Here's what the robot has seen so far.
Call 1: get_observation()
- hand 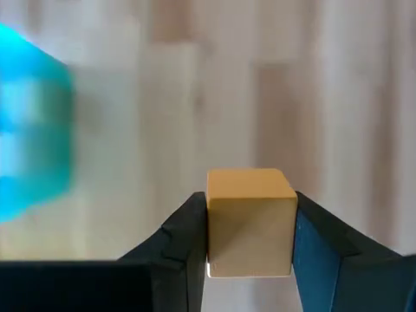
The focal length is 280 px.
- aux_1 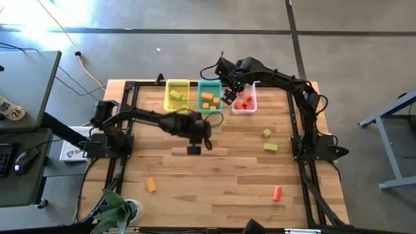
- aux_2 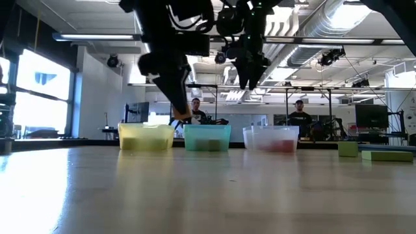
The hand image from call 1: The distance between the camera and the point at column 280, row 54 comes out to 17 centimeters.
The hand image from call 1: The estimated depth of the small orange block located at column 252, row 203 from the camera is 8 centimeters.
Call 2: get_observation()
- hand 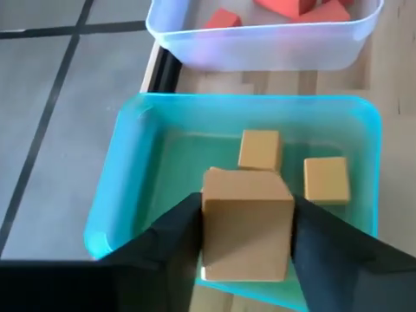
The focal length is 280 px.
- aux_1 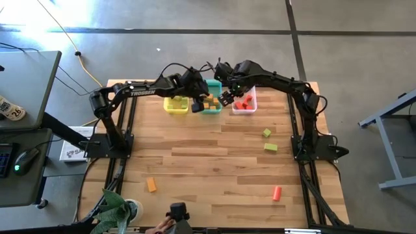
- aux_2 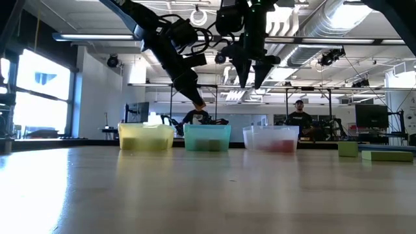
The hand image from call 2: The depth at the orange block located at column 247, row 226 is 9 centimeters.
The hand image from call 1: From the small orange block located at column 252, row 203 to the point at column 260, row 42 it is 13 centimeters.
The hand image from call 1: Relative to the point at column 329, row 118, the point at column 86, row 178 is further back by 6 centimeters.
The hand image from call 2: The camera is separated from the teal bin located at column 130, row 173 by 24 centimeters.
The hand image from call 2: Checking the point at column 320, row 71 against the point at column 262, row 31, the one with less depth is the point at column 262, row 31.
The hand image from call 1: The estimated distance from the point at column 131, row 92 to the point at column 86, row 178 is 8 centimeters.
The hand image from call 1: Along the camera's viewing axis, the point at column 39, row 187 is 20 centimeters out.
